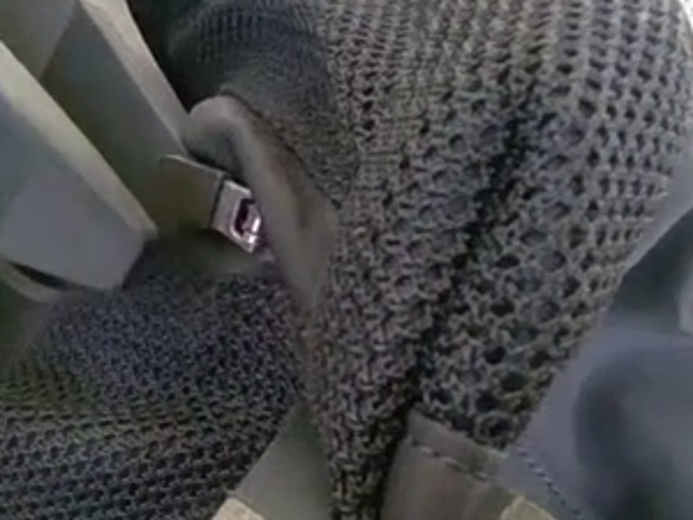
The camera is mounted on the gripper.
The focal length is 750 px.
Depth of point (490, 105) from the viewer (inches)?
3.2 in
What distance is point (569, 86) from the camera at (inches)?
3.2 in
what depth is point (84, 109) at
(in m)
0.117 m
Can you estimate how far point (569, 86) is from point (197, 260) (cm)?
6.7 cm
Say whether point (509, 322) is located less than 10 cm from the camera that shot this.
Yes
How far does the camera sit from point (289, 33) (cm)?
11.9 cm
